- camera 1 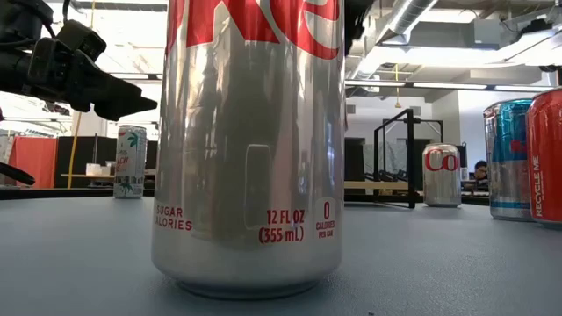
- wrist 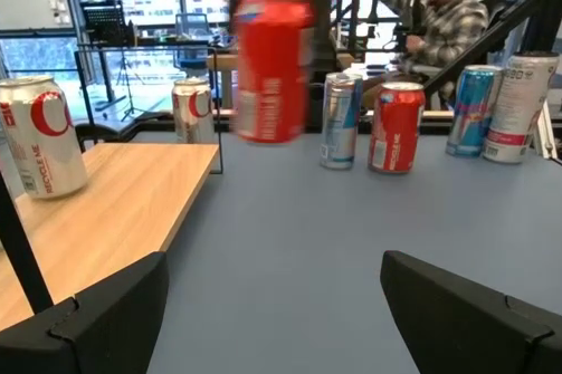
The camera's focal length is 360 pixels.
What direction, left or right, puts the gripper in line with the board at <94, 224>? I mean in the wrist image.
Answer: Left.
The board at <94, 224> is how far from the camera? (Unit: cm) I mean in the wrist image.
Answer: 34 cm.
